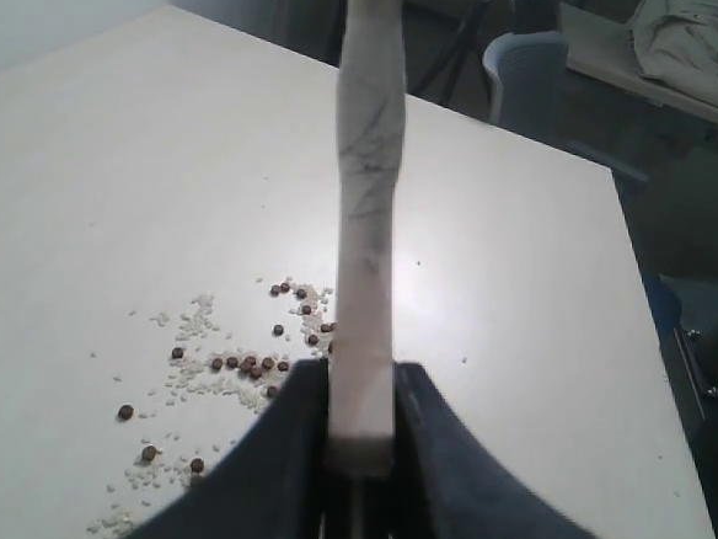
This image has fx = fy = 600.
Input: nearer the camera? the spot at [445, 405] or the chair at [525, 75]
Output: the spot at [445, 405]
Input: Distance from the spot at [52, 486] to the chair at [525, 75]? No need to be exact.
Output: approx. 99 centimetres
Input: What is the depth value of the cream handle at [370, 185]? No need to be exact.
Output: approx. 10 centimetres
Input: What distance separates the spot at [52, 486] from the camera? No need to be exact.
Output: approx. 31 centimetres
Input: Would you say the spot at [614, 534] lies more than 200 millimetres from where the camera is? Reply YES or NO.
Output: YES
